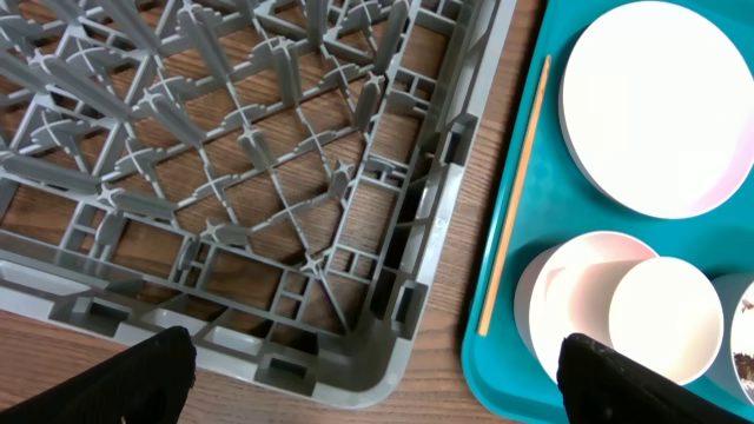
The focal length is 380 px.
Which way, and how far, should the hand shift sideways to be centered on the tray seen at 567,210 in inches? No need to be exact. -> 6 inches right
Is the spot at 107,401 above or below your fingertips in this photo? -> below
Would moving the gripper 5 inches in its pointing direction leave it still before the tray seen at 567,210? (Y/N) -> Y
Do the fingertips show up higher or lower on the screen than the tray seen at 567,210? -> lower
